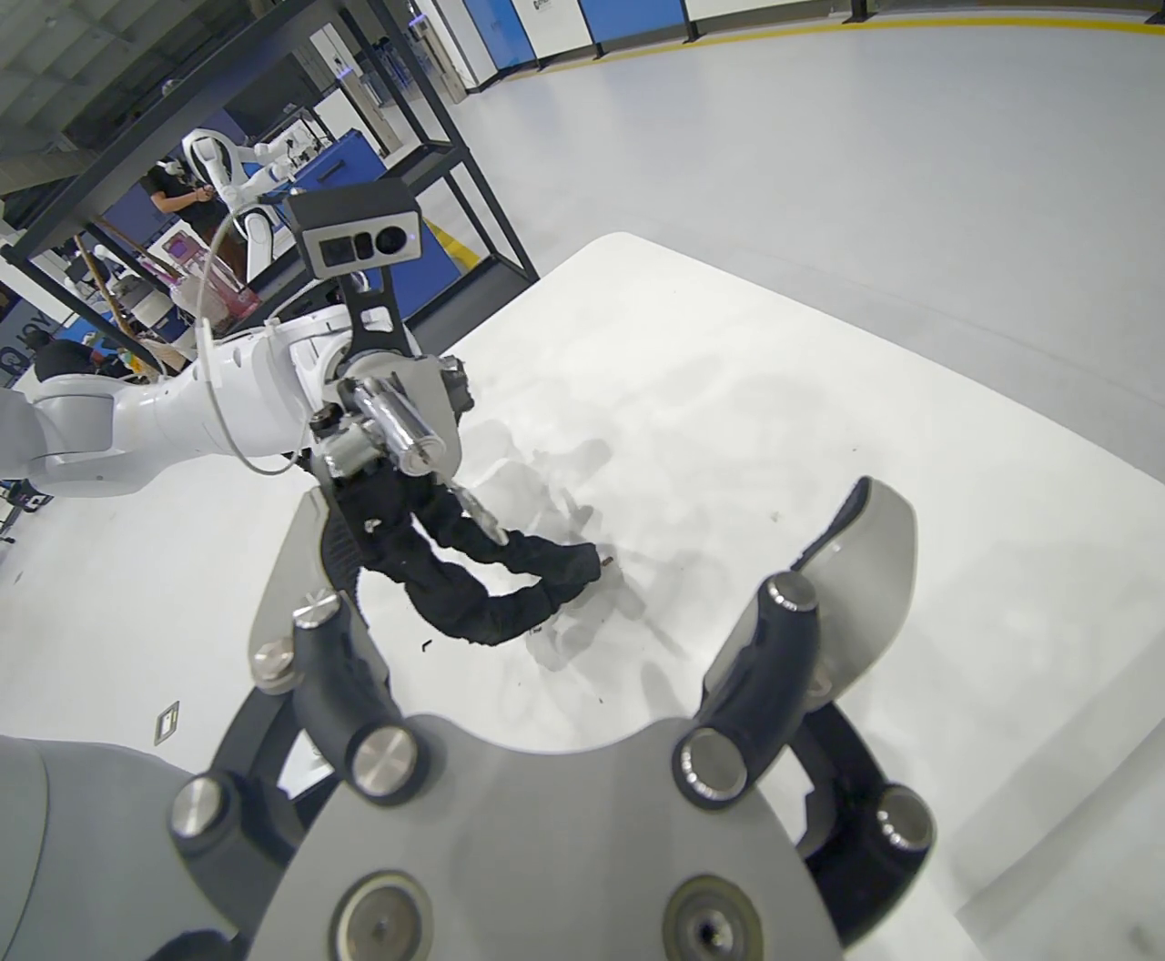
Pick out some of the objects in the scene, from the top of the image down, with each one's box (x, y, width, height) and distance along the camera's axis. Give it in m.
blue cabinet: [465, 0, 70, 69], 4.210 m
black metal shelf: [0, 0, 538, 349], 0.705 m
blue cabinet: [295, 130, 166, 189], 1.666 m

